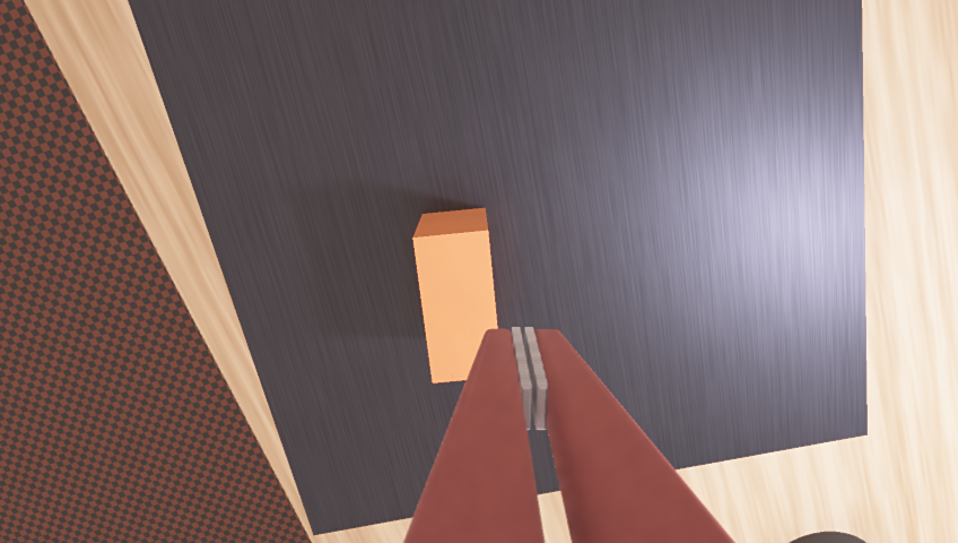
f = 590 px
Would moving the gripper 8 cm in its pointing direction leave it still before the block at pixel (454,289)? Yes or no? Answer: yes
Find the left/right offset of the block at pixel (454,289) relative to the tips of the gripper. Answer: left by 2.1 cm
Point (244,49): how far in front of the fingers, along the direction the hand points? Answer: 22.2 cm
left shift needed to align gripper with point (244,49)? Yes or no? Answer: yes
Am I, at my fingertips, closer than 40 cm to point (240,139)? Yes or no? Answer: yes
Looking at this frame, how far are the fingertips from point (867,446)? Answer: 38.3 cm
